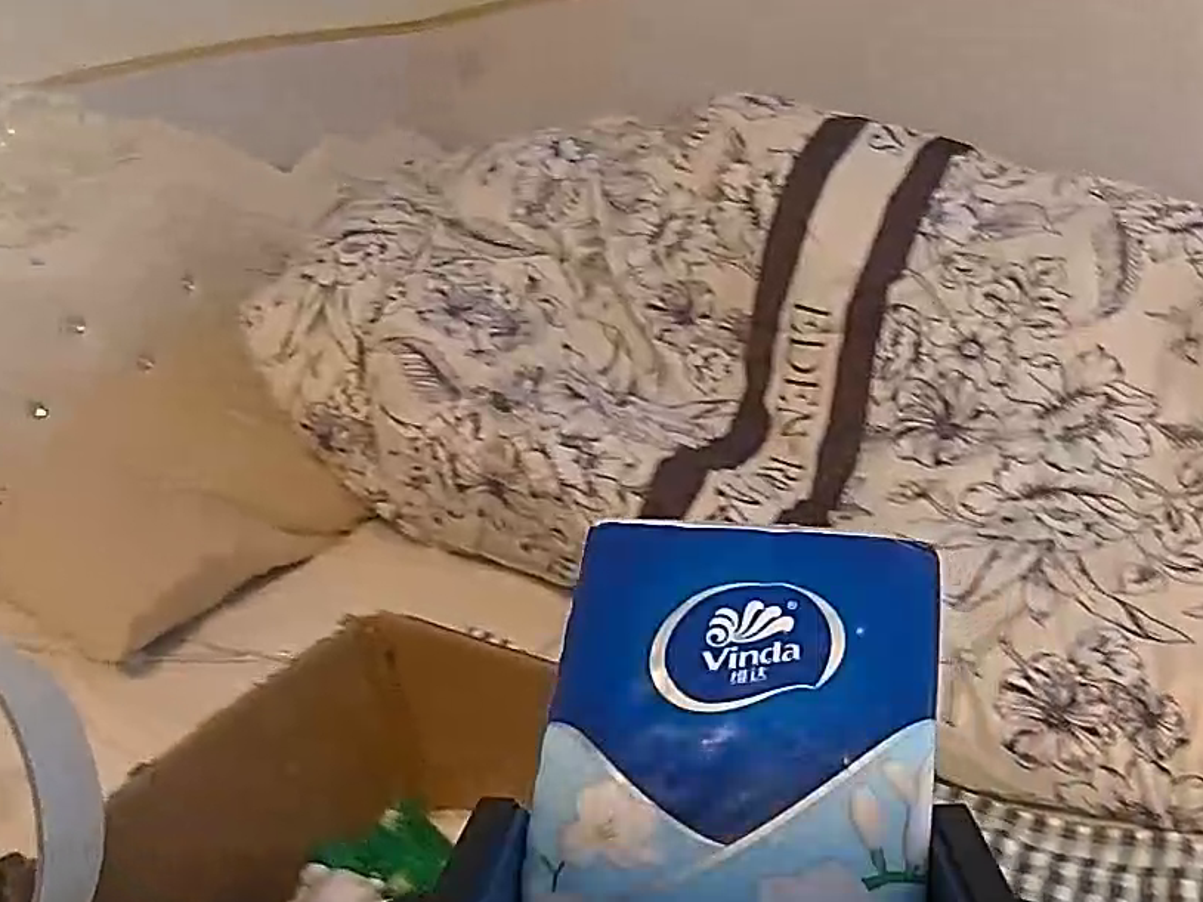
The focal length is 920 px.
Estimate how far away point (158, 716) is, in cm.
61.7
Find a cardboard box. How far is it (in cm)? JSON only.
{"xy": [392, 710], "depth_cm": 47.7}
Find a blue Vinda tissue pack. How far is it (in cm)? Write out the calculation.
Location: (727, 830)
Edge pixels: (536, 780), (928, 812)
Span in the image = sqrt((928 - 536)^2 + (812 - 780)^2) = 393 px
Real span ≈ 4.4 cm
Depth = focal length * real span / span in the image = 920 * 4.4 / 393 = 10.3 cm
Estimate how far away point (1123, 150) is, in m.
0.99
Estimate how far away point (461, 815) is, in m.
0.49
